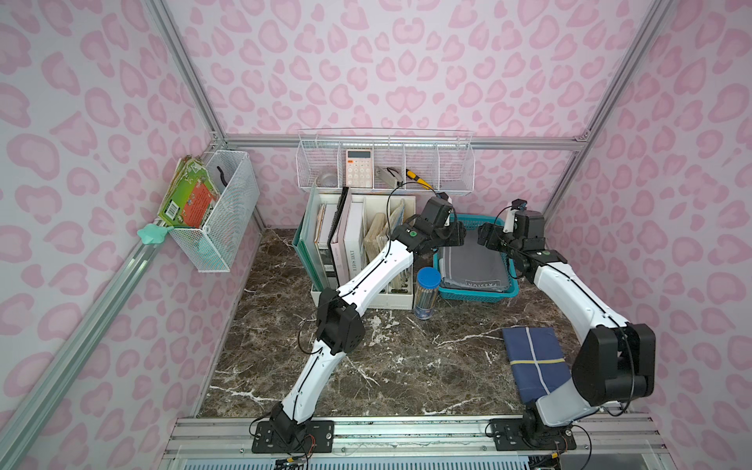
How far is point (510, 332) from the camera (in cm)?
92.9
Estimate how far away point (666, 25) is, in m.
0.716
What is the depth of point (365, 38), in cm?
77.7
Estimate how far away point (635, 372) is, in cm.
45.1
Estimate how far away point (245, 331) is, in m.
0.945
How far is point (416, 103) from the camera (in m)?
0.900
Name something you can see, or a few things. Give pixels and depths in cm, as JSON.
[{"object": "grey stapler", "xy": [389, 176], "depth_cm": 100.9}, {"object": "green folder", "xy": [308, 243], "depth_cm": 77.6}, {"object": "clear dome in shelf", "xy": [329, 180], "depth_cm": 99.9}, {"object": "mint green clip", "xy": [149, 235], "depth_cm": 63.3}, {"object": "pink calculator", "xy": [358, 161], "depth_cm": 96.5}, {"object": "green red booklet", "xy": [191, 194], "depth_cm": 74.5}]
